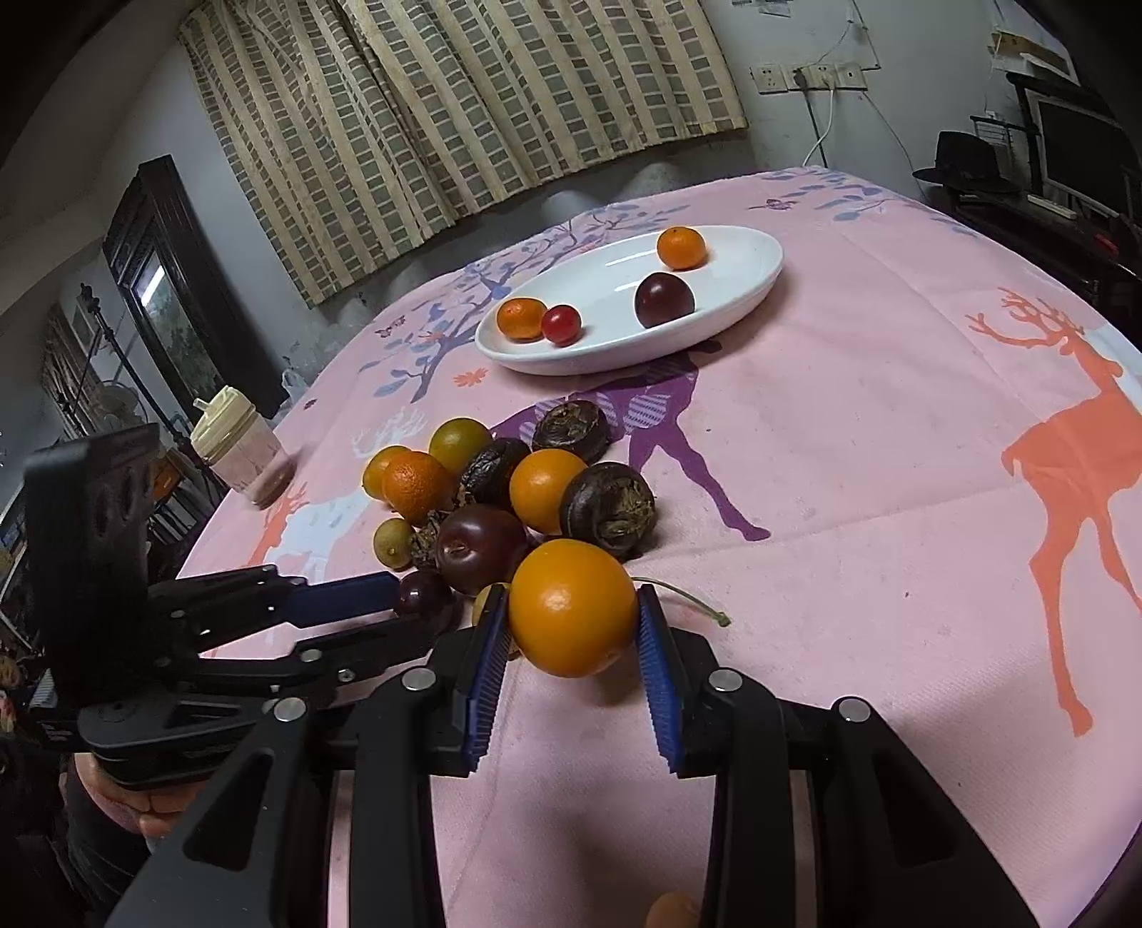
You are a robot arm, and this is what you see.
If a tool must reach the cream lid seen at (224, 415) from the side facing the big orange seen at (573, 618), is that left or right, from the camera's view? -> Right
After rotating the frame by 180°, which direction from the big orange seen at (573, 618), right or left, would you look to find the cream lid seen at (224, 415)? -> Right
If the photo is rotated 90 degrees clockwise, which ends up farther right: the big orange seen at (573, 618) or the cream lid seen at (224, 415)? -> The cream lid
